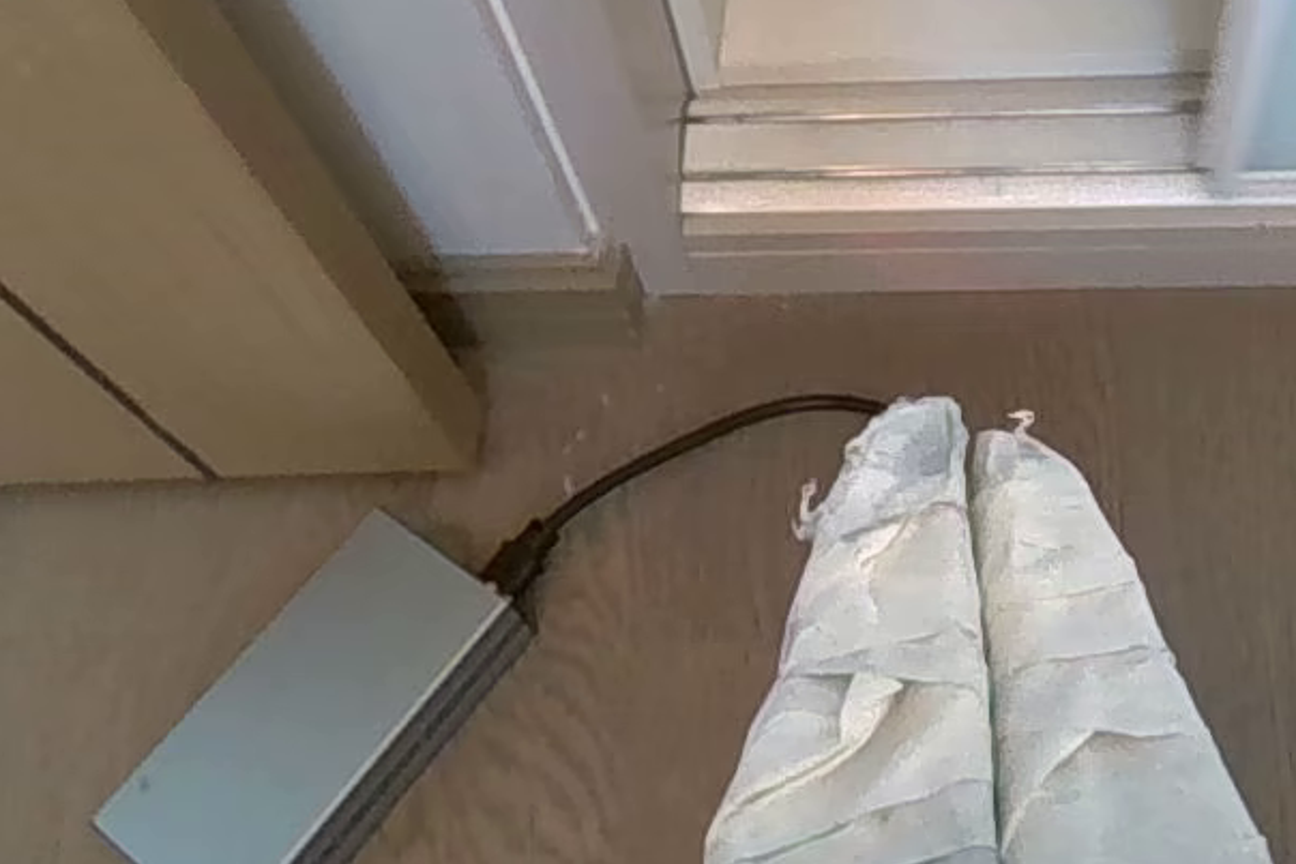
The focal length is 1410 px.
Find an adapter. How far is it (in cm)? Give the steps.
Position in the image: (271, 781)
Edge pixels: (239, 660), (396, 800)
Apparent size = √((396 − 239)² + (800 − 660)²) = 210 px
Physical size ≈ 10.6 cm
Depth = focal length × physical size / apparent size = 1410 × 10.6 / 210 = 71.2 cm
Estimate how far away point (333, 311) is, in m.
0.631
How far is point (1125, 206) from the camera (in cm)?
78.0
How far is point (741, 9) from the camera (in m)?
0.859
